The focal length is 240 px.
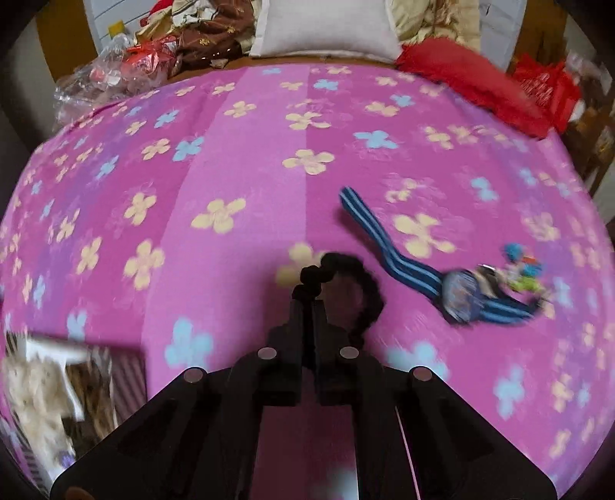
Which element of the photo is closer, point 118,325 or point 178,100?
point 118,325

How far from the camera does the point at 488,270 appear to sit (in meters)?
0.142

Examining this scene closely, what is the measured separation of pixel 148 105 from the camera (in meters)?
0.294

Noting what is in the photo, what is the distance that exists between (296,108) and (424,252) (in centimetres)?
21.9

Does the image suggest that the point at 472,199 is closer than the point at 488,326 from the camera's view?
No

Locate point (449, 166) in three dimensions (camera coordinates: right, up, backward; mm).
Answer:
(155, 91, -207)

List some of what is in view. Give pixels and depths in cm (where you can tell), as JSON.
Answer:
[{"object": "striped box", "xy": [77, 389]}, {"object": "black scrunchie", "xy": [356, 287], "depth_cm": 15.0}, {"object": "blue striped watch", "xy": [461, 296], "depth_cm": 13.3}, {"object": "pink flowered bedspread", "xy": [238, 162], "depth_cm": 20.4}]

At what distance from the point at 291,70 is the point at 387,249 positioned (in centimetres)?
36.3

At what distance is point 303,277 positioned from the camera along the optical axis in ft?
0.443

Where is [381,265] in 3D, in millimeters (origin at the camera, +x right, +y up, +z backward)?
(53, -10, -156)

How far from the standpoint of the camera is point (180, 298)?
14.5 centimetres

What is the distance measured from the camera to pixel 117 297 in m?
0.143

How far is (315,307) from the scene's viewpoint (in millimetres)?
111

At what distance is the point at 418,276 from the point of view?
147 mm

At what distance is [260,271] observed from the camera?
0.155m

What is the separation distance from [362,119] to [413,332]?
231 mm

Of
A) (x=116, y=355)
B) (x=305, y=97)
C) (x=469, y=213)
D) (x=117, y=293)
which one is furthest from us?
(x=305, y=97)

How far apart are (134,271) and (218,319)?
0.285ft
